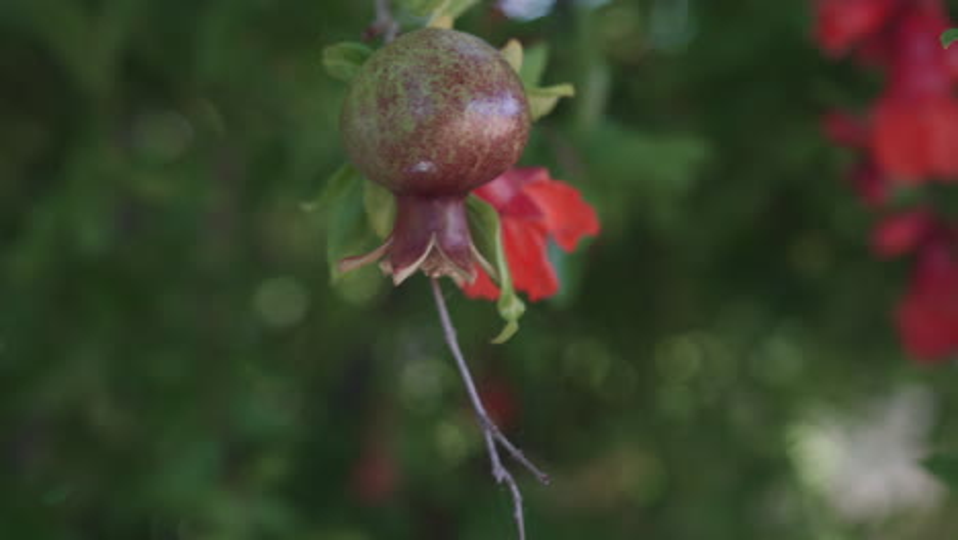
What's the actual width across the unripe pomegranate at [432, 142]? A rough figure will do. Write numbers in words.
four centimetres
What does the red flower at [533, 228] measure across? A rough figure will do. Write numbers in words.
four centimetres
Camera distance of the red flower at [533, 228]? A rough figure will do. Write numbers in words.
fifty-one centimetres
